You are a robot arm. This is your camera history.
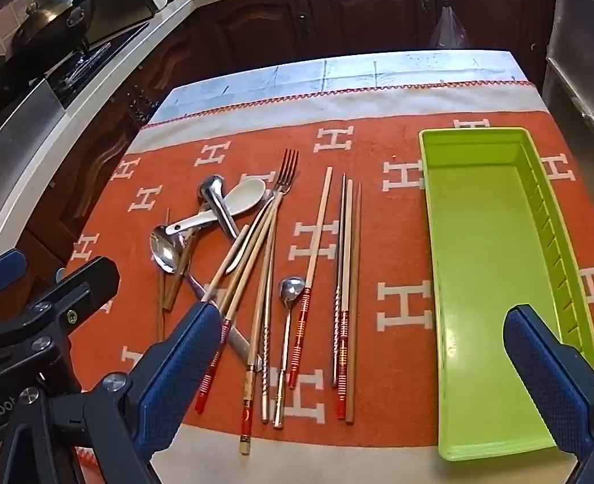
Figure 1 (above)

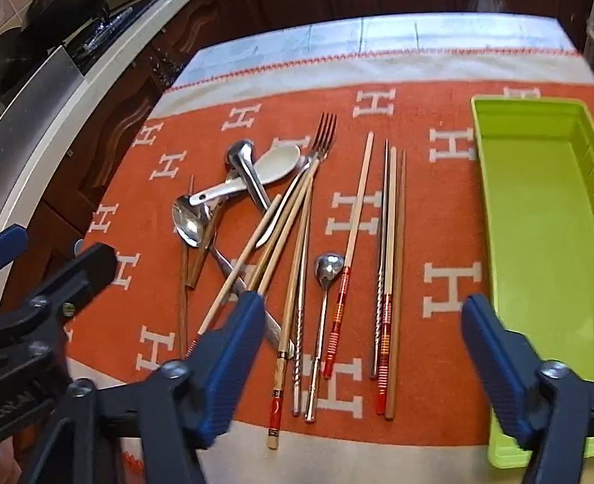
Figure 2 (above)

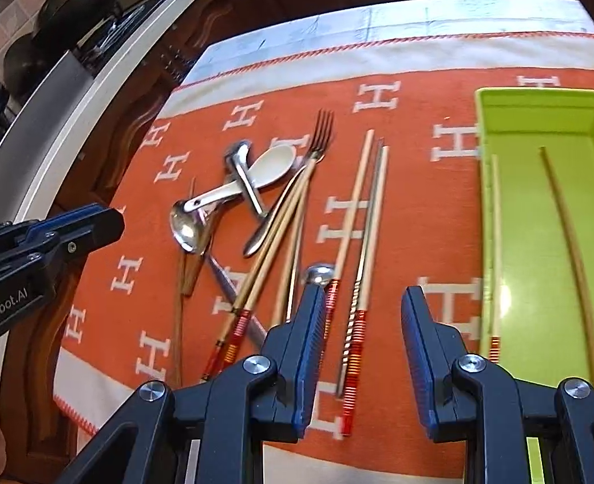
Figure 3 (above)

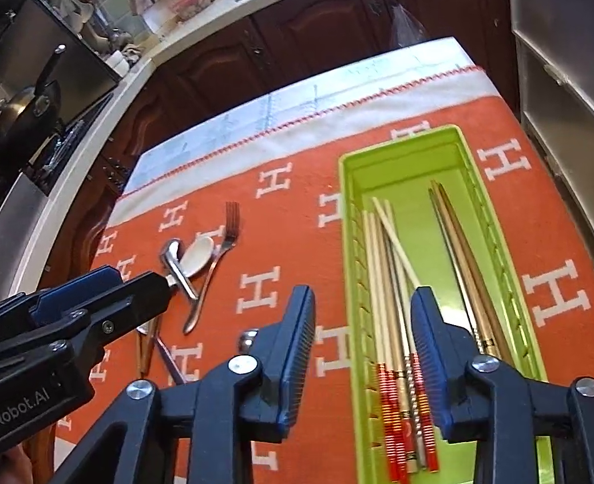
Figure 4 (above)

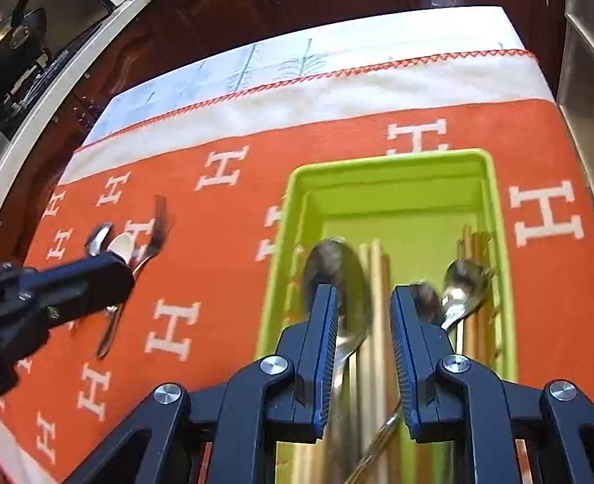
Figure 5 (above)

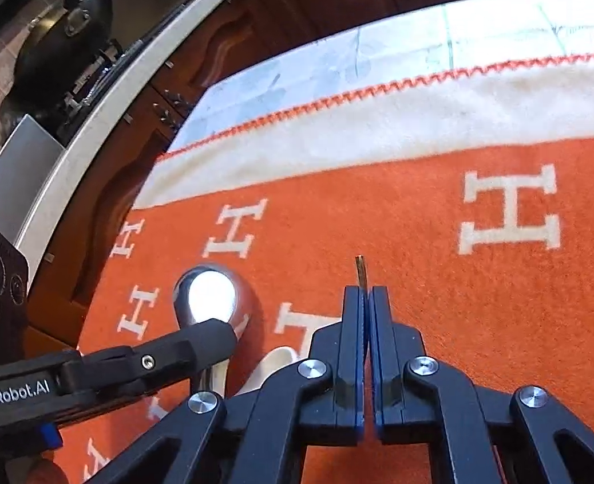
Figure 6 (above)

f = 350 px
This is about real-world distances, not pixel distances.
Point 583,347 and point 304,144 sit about 19.8cm from each other.
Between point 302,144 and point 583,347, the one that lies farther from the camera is point 302,144.
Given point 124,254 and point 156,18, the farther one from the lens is point 156,18.
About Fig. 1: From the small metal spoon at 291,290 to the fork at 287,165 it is 16.4cm.
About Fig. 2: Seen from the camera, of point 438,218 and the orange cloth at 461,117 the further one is the orange cloth at 461,117.
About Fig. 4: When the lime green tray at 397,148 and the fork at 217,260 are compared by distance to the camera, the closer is the lime green tray.
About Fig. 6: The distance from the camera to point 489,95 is 16.0cm.
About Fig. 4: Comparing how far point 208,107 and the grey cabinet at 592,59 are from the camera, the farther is point 208,107.
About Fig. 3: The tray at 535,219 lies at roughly 21.6cm from the camera.
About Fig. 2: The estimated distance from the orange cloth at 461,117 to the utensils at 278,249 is 22.9cm.
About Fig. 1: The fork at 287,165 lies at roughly 41.3cm from the camera.
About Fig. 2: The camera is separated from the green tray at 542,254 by 22.8cm.
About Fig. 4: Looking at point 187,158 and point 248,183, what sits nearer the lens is point 248,183.
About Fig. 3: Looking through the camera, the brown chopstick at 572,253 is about 19.2cm away.
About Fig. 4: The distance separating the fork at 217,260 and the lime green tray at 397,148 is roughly 22.8cm.
